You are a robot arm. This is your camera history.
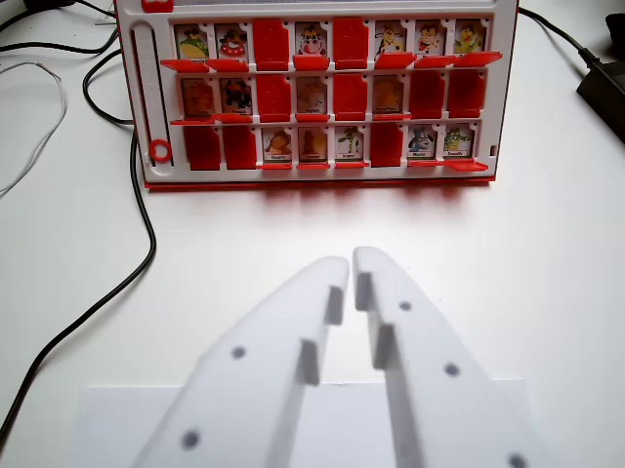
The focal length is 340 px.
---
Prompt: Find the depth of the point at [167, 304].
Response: Maybe 25.4 centimeters.

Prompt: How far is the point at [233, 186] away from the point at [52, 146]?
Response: About 19.6 centimeters.

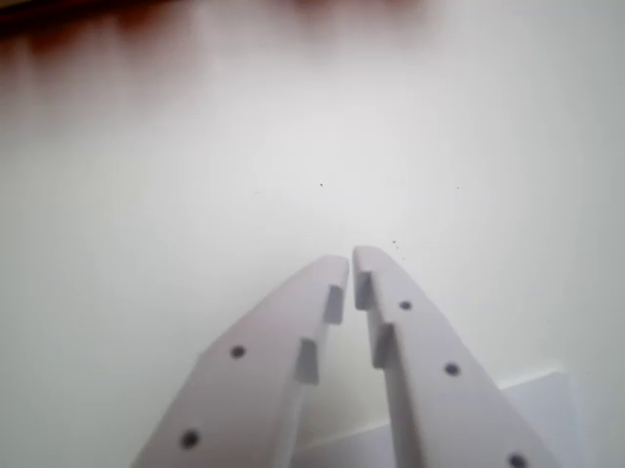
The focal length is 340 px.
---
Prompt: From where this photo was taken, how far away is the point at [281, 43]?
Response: That's 12.4 centimeters.

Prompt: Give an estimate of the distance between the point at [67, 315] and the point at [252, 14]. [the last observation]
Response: roughly 12.2 centimeters

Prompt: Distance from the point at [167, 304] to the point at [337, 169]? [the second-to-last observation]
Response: Looks like 17.5 centimeters.

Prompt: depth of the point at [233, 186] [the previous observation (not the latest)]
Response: Roughly 30.6 centimeters from the viewpoint.

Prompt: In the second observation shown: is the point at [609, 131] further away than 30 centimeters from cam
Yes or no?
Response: No

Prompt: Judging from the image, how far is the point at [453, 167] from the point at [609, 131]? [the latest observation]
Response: approx 6.3 centimeters

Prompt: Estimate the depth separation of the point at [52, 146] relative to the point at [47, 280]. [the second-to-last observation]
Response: Something like 7.2 centimeters.

